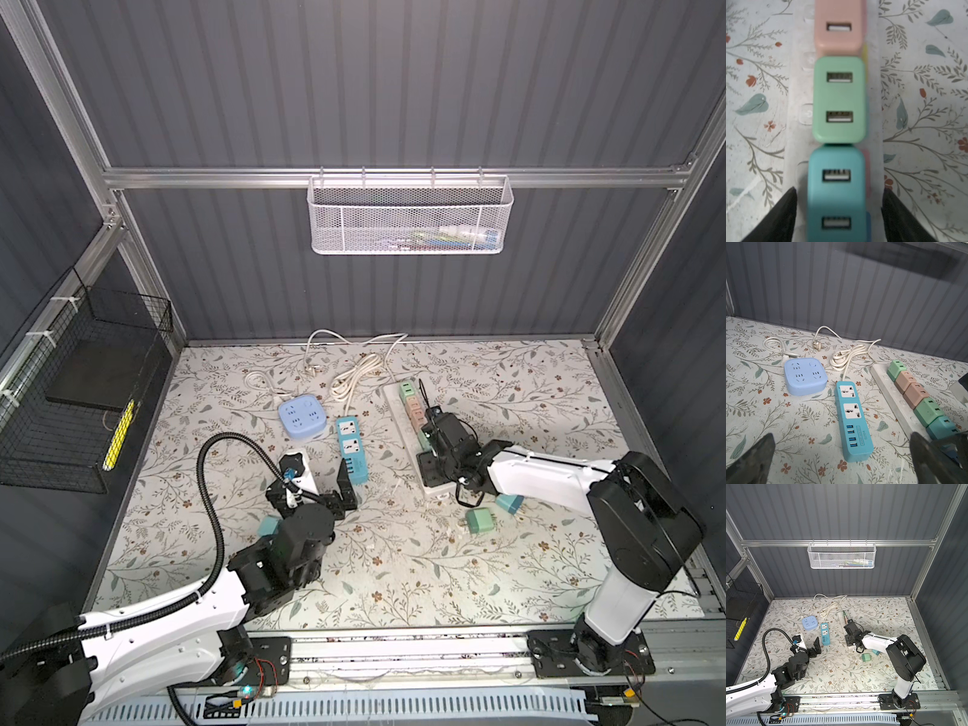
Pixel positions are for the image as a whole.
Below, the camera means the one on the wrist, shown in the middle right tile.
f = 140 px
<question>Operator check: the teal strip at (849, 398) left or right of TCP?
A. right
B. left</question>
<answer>A</answer>
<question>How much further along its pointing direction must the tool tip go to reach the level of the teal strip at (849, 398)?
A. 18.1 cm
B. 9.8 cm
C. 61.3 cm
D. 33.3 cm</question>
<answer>A</answer>
